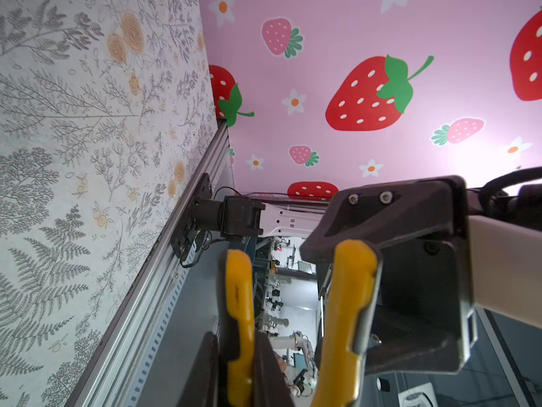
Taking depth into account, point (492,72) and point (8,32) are 73.9 centimetres apart.
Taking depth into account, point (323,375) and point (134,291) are 30.8 centimetres apart.
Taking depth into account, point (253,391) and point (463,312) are 13.6 centimetres apart.
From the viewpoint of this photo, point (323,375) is 7.1 centimetres away.
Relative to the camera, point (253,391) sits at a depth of 6.2 centimetres.
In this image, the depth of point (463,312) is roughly 14.0 centimetres.
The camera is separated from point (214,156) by 56.3 centimetres.
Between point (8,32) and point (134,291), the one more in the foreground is point (8,32).
